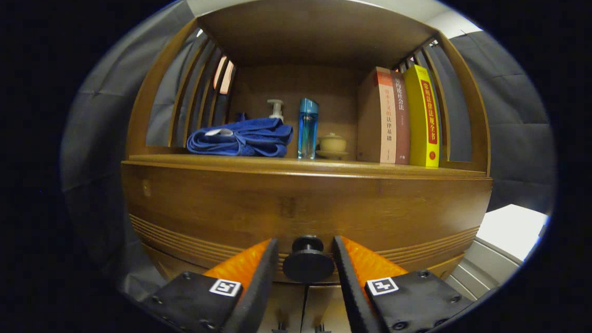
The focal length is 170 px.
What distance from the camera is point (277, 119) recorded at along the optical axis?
36.3 centimetres

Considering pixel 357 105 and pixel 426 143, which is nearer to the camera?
pixel 426 143

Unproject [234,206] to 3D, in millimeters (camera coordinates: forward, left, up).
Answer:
(151, 58, -43)

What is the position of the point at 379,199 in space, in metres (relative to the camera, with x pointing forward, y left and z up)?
(0.145, -0.079, -0.036)

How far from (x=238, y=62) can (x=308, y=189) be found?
0.620 meters

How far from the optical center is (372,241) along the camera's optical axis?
14.7 centimetres

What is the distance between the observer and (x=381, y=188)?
0.145 m

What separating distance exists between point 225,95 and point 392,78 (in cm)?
49.6

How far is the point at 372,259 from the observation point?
0.096 metres

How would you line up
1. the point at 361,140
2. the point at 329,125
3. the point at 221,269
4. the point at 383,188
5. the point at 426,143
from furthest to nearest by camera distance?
the point at 329,125 → the point at 361,140 → the point at 426,143 → the point at 383,188 → the point at 221,269

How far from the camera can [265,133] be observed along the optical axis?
0.289 m

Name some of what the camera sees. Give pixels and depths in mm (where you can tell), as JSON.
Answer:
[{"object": "small lidded cup", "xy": [333, 144], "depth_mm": 436}, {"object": "tall blue bottle", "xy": [307, 128], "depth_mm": 470}, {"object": "folded blue towel", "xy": [239, 139], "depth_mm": 263}, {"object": "white pump bottle", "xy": [276, 108], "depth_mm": 489}, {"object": "drawer", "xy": [304, 213], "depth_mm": 148}, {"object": "wooden tabletop", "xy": [300, 165]}]

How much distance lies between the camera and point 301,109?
18.18 inches

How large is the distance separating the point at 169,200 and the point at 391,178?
0.786 ft

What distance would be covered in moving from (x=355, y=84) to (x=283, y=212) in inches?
22.08

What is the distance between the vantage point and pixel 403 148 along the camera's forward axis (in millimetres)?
335

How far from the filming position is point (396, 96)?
0.327 metres

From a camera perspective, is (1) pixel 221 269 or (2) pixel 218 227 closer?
(1) pixel 221 269
